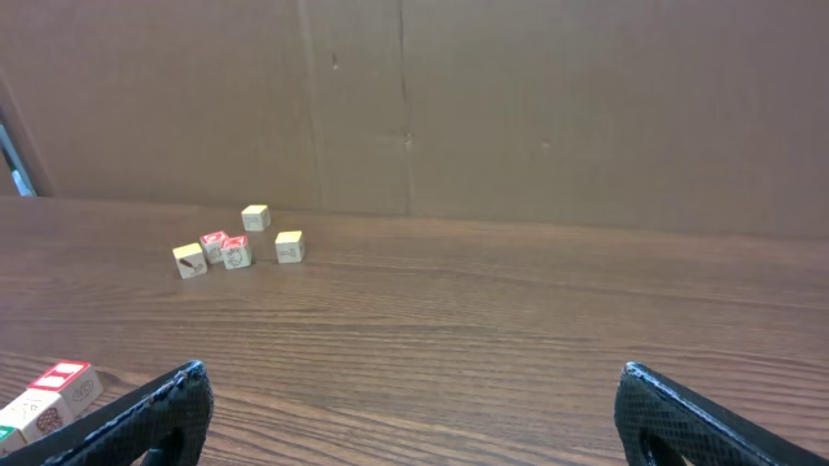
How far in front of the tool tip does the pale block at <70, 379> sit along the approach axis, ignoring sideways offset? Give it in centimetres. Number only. 17.2
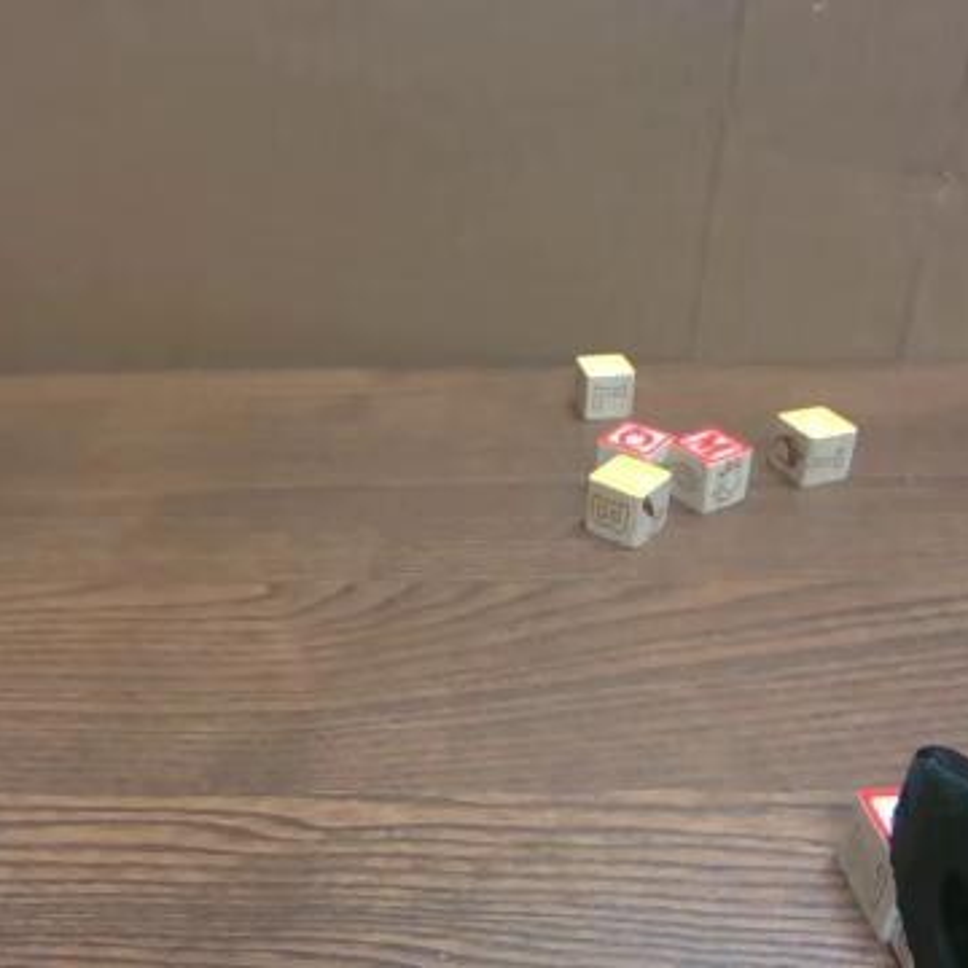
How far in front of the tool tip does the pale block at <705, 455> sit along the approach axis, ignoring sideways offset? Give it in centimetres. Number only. 32.7
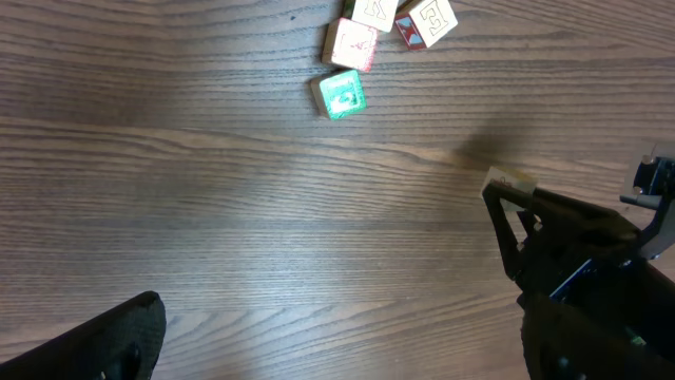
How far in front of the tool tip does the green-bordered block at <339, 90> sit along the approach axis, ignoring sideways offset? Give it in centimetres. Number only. 18.1
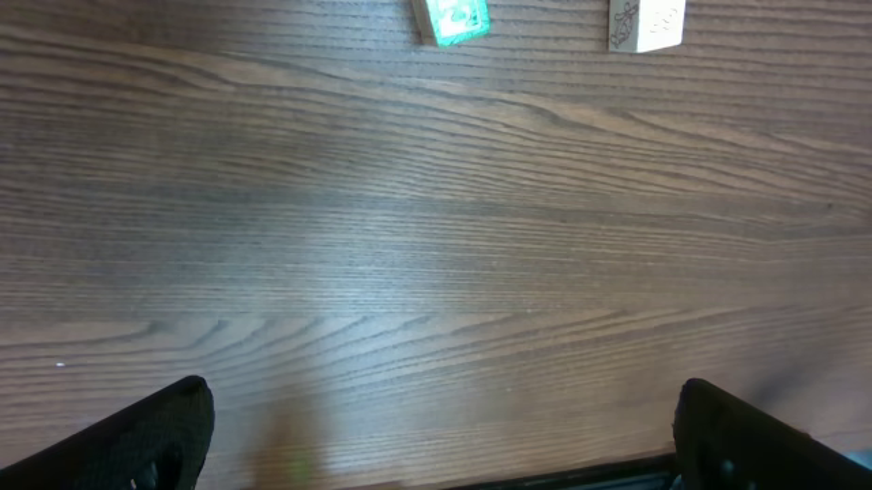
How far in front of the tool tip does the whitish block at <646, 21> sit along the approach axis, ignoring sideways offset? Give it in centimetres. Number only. 20.6
